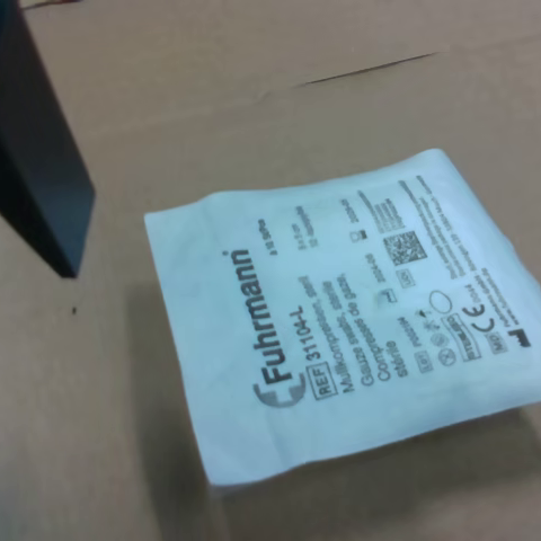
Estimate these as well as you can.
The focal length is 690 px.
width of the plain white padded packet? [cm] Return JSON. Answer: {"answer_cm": 7.7}
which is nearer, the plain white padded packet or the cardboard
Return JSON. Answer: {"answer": "plain white padded packet"}
